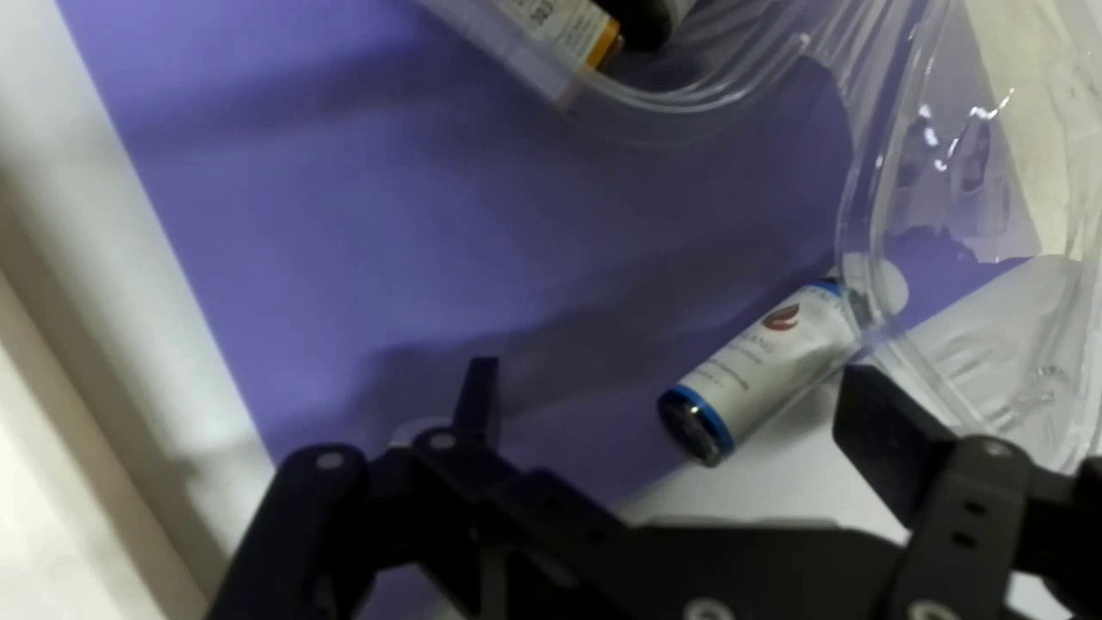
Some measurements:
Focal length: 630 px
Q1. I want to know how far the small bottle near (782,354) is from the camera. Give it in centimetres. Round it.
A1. ~17 cm

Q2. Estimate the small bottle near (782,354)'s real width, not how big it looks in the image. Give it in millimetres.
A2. ~22 mm

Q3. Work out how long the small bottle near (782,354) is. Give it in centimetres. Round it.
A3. ~6 cm

